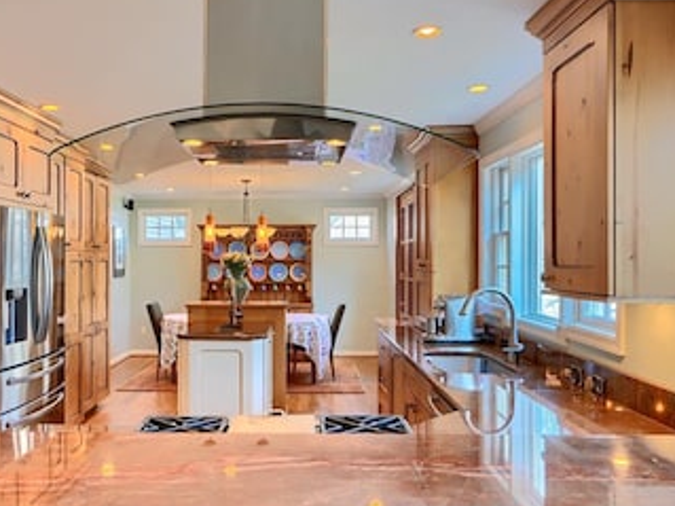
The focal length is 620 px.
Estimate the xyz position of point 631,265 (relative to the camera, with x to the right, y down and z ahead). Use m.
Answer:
(0.91, 0.04, 2.05)

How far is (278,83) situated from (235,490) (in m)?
1.09

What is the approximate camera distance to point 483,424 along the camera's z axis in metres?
1.91

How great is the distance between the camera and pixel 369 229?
30.2 feet

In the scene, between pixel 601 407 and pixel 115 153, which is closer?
pixel 115 153

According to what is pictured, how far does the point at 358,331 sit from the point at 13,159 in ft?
20.3

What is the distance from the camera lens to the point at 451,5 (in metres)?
2.38

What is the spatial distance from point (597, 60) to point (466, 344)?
88.4 inches

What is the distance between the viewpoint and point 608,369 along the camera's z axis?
2.74 metres

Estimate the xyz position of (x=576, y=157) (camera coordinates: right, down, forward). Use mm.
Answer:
(829, -335, 2288)

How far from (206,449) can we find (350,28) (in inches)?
70.8

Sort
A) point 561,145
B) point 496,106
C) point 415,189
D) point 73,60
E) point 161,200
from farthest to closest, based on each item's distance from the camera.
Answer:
1. point 161,200
2. point 415,189
3. point 496,106
4. point 73,60
5. point 561,145

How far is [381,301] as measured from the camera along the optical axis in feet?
30.2

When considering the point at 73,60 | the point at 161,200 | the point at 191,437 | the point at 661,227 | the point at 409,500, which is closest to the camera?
the point at 409,500

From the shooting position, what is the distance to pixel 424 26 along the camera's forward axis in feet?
8.46

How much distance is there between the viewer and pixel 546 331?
3.59 m

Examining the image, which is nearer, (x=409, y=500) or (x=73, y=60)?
(x=409, y=500)

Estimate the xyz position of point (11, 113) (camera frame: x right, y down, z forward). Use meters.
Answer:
(-2.01, -0.86, 3.64)

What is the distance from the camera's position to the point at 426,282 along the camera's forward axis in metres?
5.11

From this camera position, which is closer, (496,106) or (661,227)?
(661,227)

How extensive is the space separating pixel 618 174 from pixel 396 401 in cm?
252

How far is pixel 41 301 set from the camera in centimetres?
395

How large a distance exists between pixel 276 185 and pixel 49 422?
14.7 ft
